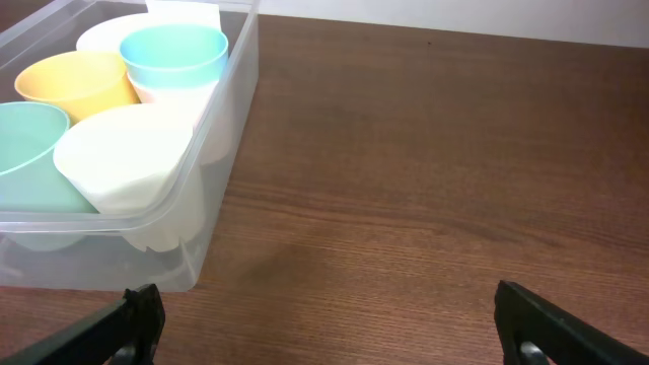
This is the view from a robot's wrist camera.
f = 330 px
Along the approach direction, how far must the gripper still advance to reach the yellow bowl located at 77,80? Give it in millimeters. About 207 mm.
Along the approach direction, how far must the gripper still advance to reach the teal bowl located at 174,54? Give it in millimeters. About 211 mm.
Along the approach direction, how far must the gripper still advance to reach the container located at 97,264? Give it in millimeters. About 86 mm.
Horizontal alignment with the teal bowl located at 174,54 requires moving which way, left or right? Left.
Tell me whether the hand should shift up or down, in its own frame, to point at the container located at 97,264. Down.
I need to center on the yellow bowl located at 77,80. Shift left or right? Left.
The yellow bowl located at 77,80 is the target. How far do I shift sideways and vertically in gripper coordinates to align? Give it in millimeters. 204 mm left, 35 mm up.
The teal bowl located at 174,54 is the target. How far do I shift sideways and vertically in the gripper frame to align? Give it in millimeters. 120 mm left, 55 mm up.
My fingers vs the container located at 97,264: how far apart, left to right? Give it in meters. 0.136 m left.
